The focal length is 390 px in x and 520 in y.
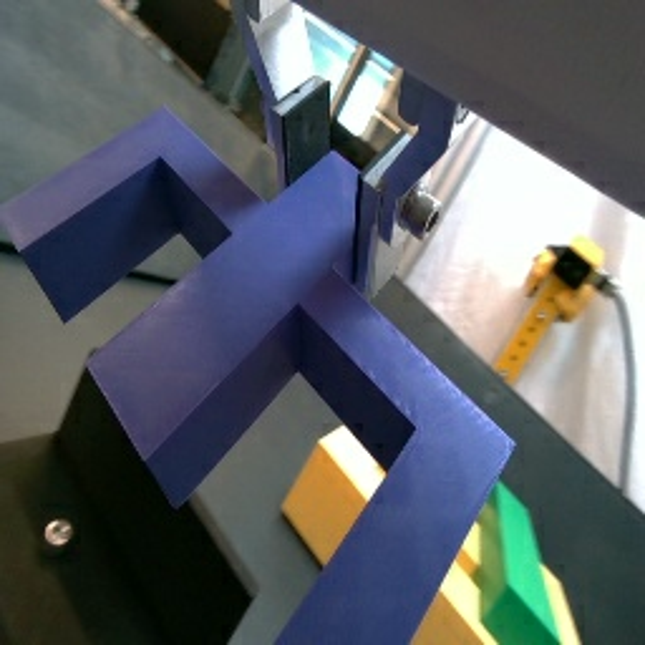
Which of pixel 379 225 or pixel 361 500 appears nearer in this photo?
pixel 379 225

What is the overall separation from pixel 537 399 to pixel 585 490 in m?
0.109

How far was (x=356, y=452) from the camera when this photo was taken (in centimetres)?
30.3

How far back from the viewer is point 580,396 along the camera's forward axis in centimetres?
54.2

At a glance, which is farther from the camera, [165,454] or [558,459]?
[558,459]

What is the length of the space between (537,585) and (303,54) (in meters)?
0.296

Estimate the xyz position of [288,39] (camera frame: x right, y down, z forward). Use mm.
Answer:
(-9, -68, 126)

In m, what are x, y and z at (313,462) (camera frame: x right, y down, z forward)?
(-0.001, 0.074, 0.277)

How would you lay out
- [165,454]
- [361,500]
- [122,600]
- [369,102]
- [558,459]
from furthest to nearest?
[369,102]
[558,459]
[361,500]
[122,600]
[165,454]

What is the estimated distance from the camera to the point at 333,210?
0.131 metres

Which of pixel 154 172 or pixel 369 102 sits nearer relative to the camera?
pixel 154 172

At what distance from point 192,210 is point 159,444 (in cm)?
7.1

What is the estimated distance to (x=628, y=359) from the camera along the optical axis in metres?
0.526

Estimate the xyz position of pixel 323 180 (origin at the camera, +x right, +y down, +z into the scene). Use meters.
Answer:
(0.003, -0.037, 0.137)

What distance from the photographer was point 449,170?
0.653 meters

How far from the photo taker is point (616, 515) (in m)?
0.467

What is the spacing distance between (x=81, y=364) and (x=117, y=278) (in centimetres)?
13.8

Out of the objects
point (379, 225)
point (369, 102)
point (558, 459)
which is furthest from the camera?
point (369, 102)

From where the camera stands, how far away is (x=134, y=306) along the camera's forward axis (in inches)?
14.01

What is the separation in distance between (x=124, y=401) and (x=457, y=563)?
299mm

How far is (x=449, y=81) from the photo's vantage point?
0.234 ft

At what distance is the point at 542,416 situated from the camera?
1.662 ft

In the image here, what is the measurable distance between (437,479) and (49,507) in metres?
0.172
